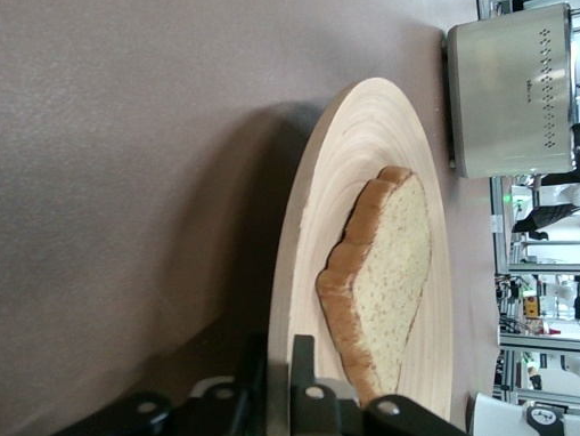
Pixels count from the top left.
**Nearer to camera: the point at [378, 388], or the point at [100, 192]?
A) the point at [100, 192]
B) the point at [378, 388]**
A

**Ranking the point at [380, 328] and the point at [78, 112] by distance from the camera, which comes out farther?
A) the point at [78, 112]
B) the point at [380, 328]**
B

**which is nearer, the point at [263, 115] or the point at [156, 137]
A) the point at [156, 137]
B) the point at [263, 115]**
A

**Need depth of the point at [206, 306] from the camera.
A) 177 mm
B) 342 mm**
A

